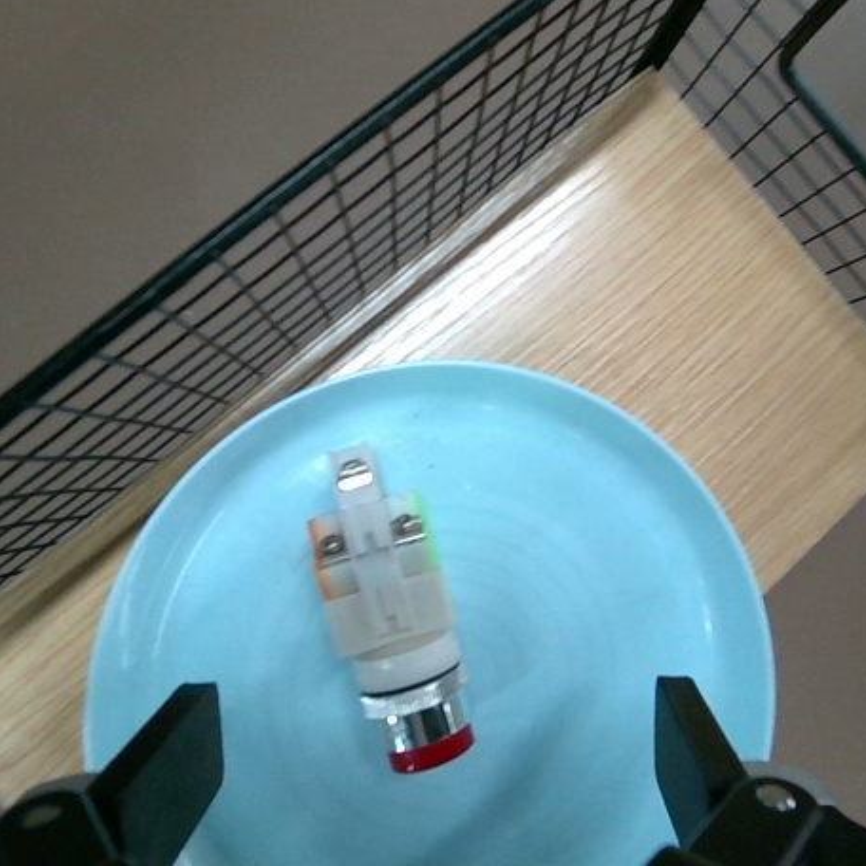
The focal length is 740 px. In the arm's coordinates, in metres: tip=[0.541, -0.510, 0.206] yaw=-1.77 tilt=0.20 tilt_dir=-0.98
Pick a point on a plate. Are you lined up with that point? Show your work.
Plate: pixel (599, 572)
Spot straight below the gripper: (435, 668)
Gap right in the picture: about 0.050 m
Gap up in the picture: about 0.018 m
Picture right, in the arm's axes = (cos(yaw), sin(yaw)) = (cos(-1.77), sin(-1.77)) = (-0.198, -0.980)
Picture up, in the arm's axes = (-sin(yaw), cos(yaw)) = (0.980, -0.198)
Move = gap right * picture right + gap up * picture up = 0.050 * (-0.198, -0.980) + 0.018 * (0.980, -0.198) = (0.008, -0.053) m
Goal = tip + move = (0.541, -0.510) + (0.008, -0.053) = (0.549, -0.563) m
Length of the move = sqrt(0.008^2 + (-0.053)^2) = 0.054 m
Lined up (within 0.02 m)? 0.054 >= 0.02, so no
